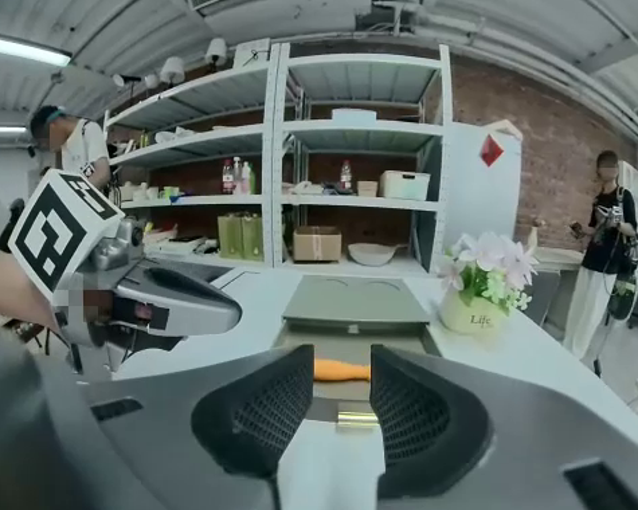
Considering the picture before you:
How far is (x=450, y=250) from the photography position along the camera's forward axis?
1.071ft

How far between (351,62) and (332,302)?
1.290 meters

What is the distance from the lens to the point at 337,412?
0.181m

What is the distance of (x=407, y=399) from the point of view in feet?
0.225

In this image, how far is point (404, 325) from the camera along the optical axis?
298 mm

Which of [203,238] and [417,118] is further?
[203,238]

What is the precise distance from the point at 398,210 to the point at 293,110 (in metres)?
1.246

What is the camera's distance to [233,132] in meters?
1.089

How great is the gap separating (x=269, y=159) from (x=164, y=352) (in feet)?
3.568

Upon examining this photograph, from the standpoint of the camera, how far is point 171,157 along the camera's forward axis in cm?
157.3

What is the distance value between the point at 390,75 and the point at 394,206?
883 millimetres

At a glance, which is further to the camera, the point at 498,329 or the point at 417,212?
the point at 417,212

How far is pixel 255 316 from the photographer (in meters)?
0.395

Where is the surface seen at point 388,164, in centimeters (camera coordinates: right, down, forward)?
(56.4, -74.9, 151.5)

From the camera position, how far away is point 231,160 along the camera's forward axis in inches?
47.99

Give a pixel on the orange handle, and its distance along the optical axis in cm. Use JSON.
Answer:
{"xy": [341, 369], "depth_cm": 23.4}

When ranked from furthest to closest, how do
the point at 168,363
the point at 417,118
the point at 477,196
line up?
the point at 477,196
the point at 417,118
the point at 168,363

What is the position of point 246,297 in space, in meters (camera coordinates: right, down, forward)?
(-0.173, 0.101, 0.472)
